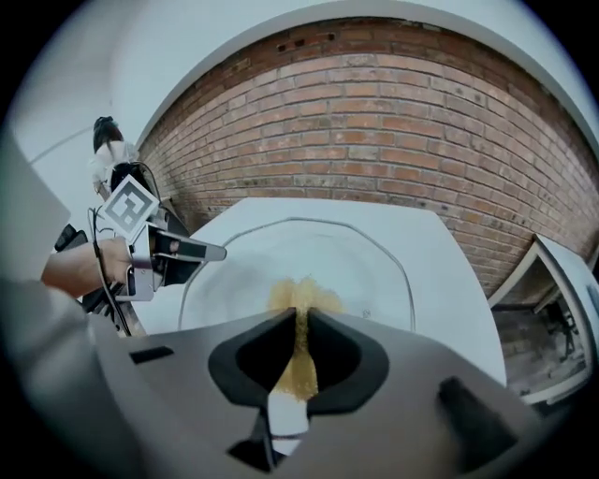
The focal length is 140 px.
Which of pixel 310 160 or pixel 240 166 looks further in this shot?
pixel 240 166

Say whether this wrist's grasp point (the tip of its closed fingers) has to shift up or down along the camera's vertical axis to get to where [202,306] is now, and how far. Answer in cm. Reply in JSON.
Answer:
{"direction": "down", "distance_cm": 7.7}

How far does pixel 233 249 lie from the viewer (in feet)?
1.158

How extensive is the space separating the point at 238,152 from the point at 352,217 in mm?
683

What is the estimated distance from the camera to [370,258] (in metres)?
0.280

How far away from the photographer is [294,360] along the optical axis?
0.331 ft

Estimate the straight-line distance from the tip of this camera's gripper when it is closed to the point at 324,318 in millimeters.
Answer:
29

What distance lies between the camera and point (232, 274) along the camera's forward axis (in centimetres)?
28.3

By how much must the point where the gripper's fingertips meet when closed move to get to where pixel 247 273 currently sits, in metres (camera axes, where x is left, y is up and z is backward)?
(0.107, -0.021, -0.178)

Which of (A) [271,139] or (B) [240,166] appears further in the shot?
(B) [240,166]

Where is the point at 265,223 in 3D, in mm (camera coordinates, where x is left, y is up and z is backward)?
(116, 51, -444)

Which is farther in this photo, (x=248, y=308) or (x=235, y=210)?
(x=235, y=210)

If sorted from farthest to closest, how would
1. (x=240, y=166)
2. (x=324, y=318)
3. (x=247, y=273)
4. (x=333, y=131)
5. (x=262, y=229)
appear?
(x=240, y=166)
(x=333, y=131)
(x=262, y=229)
(x=247, y=273)
(x=324, y=318)

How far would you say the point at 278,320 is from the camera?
0.288 ft

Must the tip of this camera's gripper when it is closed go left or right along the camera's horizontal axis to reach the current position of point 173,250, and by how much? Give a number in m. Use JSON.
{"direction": "left", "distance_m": 0.168}

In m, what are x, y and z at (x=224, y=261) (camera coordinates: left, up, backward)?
(0.189, -0.055, -0.318)

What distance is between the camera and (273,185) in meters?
0.709

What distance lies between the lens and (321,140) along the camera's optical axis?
1.640 ft

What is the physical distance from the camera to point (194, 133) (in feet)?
2.176

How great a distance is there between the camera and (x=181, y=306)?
221 millimetres

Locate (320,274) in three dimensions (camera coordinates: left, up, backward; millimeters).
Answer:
(-36, -68, -265)

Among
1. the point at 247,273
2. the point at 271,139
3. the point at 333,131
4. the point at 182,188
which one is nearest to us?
the point at 247,273

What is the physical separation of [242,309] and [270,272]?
9.0 centimetres

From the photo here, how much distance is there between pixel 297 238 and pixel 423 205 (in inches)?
22.24

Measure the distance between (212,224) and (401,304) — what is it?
590 mm

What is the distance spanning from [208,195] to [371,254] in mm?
1171

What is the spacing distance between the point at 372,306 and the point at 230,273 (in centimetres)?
28.3
